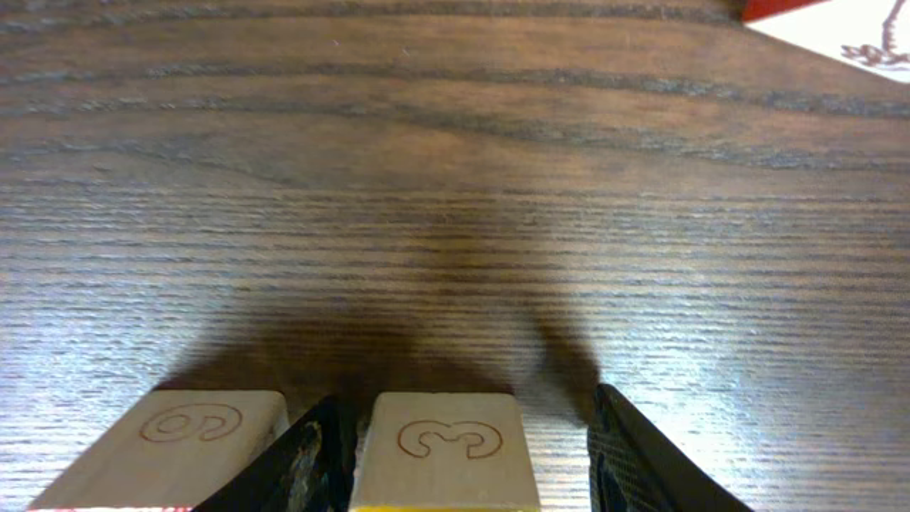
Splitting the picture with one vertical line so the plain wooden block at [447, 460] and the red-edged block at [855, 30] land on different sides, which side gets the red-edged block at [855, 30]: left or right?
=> right
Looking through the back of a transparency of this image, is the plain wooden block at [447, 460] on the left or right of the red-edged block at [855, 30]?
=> right
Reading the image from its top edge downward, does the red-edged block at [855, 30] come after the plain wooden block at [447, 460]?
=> no
